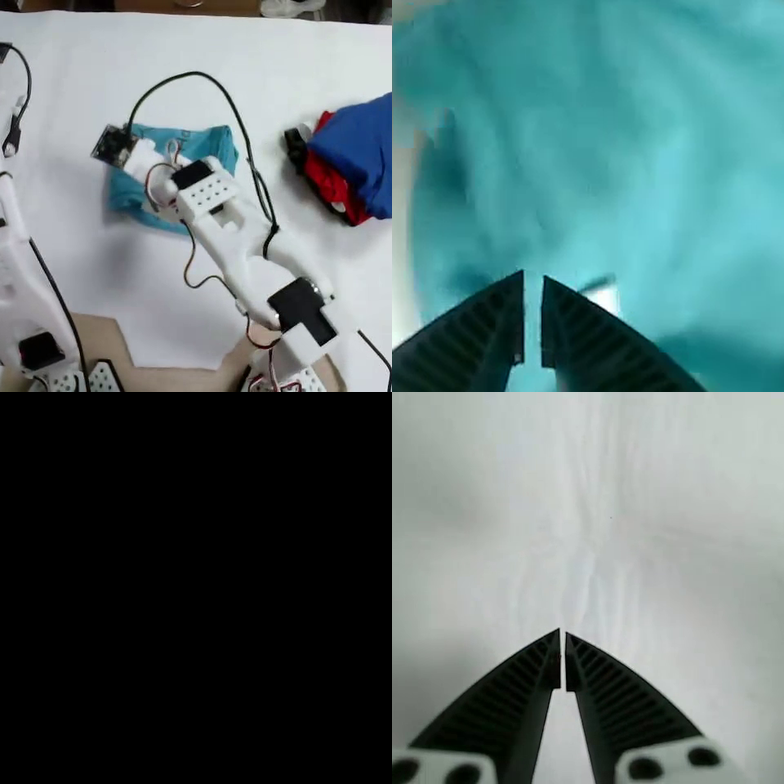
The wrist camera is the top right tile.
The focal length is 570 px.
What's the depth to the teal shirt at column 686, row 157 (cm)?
16.0

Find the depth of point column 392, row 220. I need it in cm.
15.6

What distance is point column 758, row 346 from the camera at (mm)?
178

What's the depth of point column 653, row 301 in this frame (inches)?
6.6

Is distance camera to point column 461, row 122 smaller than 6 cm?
no

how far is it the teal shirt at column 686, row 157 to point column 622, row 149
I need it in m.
0.019

